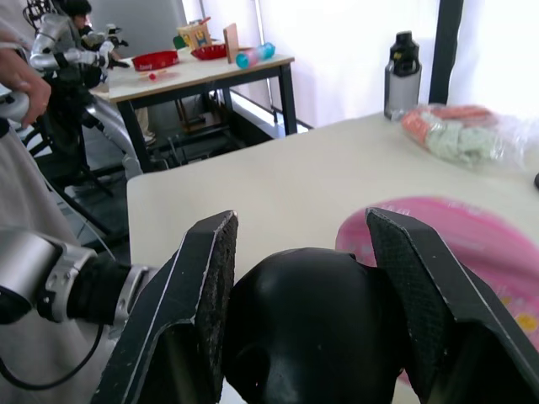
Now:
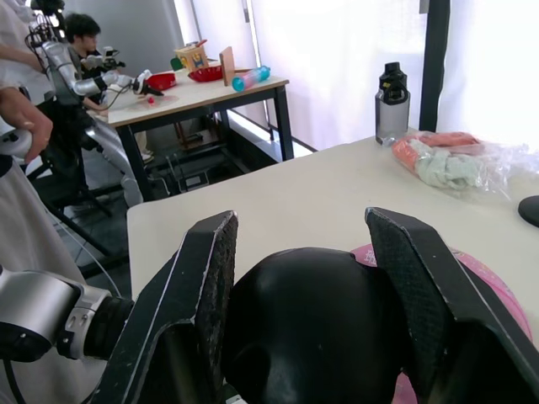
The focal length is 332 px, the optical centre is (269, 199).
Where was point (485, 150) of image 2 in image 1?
[501, 122]
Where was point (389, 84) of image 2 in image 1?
[400, 55]
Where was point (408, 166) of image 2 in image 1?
[418, 139]
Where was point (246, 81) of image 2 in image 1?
[250, 58]
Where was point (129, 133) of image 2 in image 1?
[130, 109]
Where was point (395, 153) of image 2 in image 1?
[405, 126]
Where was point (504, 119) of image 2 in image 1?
[520, 94]
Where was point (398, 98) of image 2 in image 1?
[409, 70]
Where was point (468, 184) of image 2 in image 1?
[482, 156]
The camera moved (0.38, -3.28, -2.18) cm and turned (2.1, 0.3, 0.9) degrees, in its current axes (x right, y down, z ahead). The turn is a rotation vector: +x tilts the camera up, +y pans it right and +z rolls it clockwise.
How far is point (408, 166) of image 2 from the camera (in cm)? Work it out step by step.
Match in image 1: (418, 139)
Lens distortion: small
Corrected for the turn = (418, 139) rotated by (-2.1, -0.3, -0.9) degrees = (414, 149)
Parallax in y = 149 − 166 = -17 px
Pixels from centre = 149 − 199 = -50 px
Depth = (focal length × move down − pixels from centre × move ahead) ÷ parallax = (332 × (-3.28) − (-50) × (-2.18)) ÷ (-17) = (-1088.96 − 109) ÷ (-17) = -1197.96 ÷ (-17) = 70.5 cm
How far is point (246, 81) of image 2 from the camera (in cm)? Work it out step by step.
Match in image 1: (250, 58)
Lens distortion: small
Corrected for the turn = (250, 58) rotated by (-2.1, -0.3, -0.9) degrees = (246, 72)
Parallax in y = 72 − 81 = -9 px, too small to triangulate
Estimated depth ≈ 145.3 cm
